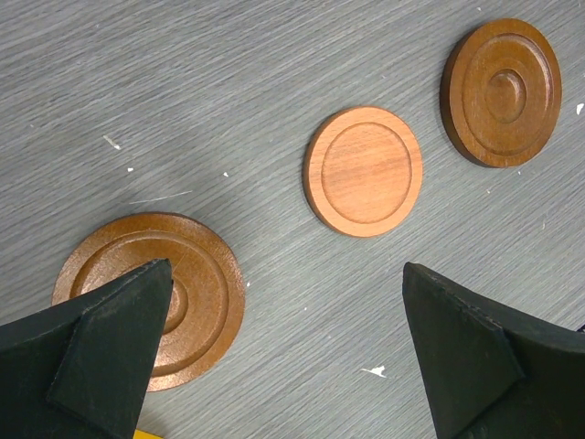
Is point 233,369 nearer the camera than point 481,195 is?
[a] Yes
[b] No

a

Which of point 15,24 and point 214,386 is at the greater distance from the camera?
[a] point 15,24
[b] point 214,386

b

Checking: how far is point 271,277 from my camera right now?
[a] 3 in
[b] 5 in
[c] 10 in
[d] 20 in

c

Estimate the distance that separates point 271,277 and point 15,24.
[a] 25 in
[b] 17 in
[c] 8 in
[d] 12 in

c

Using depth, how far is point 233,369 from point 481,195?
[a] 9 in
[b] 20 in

a

